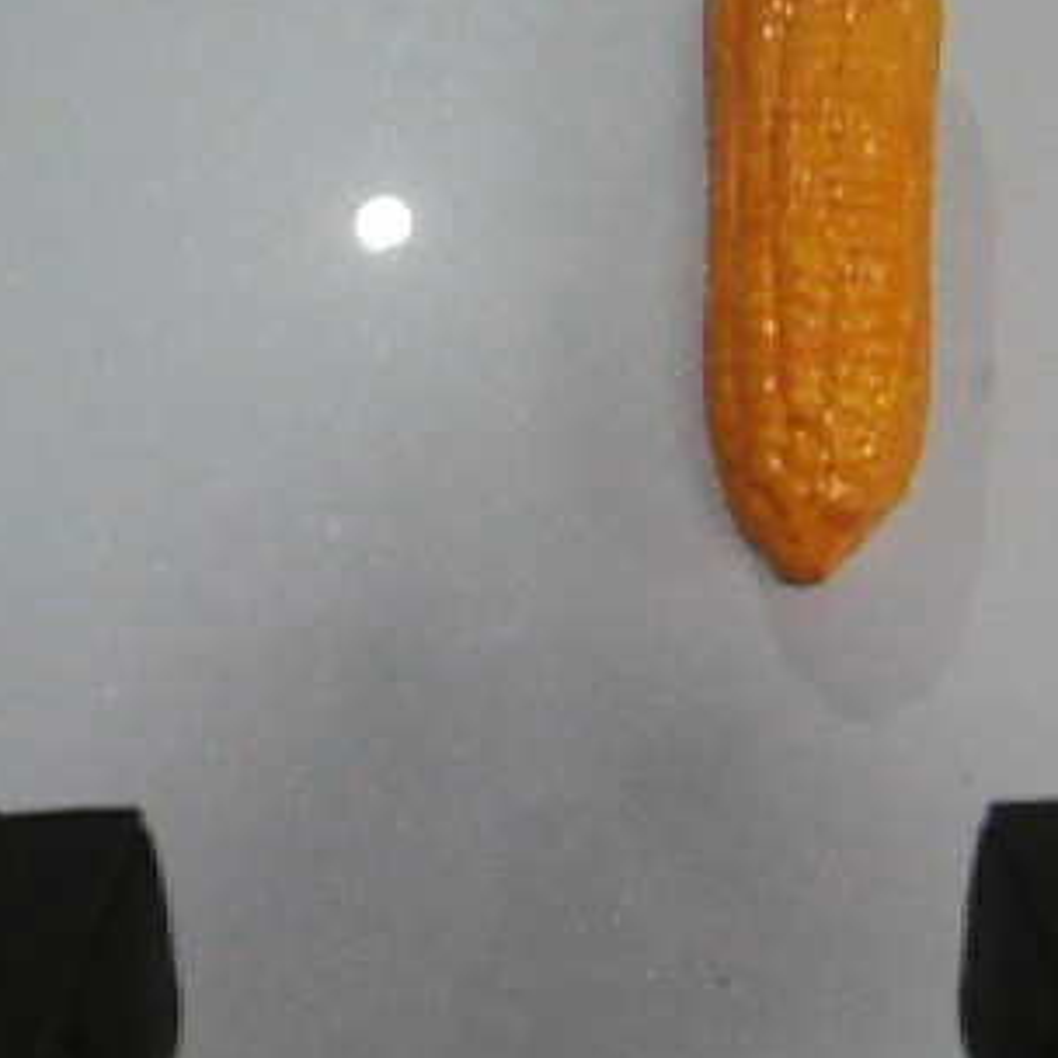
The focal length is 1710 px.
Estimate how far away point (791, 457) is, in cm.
27.9
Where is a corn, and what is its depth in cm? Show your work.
Location: (826, 12)
Opposite edges: (711, 231), (930, 231)
Size in pixels = 930 − 711 = 219 px
Physical size ≈ 3.7 cm
Depth = focal length × physical size / size in pixels = 1710 × 3.7 / 219 = 28.9 cm
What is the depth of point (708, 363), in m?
0.29
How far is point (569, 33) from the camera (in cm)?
35.9
